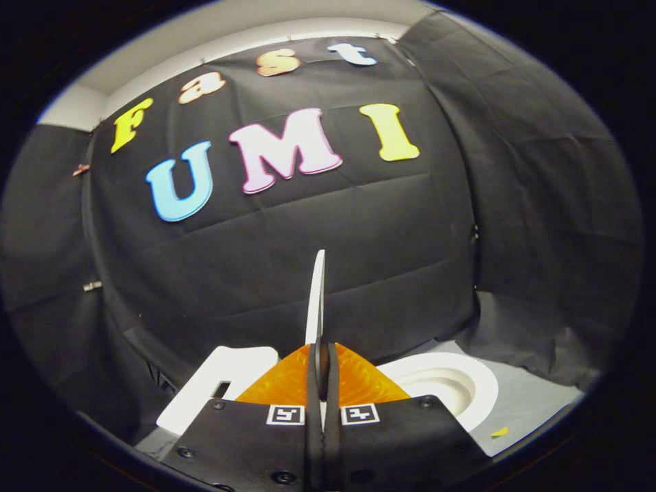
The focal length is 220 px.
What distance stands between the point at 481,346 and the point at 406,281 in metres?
0.511

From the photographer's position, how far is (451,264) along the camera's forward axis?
0.761 meters

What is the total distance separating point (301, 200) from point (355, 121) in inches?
15.62

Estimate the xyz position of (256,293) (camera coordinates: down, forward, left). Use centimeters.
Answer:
(17.5, 68.5, 23.1)

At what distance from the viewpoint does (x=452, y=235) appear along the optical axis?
0.759 meters

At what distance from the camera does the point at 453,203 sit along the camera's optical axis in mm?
756

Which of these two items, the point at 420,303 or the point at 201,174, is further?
the point at 420,303

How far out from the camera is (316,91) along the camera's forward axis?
665 mm

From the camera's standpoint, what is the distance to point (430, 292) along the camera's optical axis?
742 millimetres

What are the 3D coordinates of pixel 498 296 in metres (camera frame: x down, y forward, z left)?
(0.244, 0.749, -0.749)

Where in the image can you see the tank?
(216, 383)

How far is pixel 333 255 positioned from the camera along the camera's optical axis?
0.689 meters

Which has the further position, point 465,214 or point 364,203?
point 465,214

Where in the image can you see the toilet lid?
[316,300]

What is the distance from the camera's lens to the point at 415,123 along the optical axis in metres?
0.712

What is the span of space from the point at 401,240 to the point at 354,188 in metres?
0.245

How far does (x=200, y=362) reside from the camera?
0.707 m

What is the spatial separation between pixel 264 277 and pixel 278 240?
144 mm
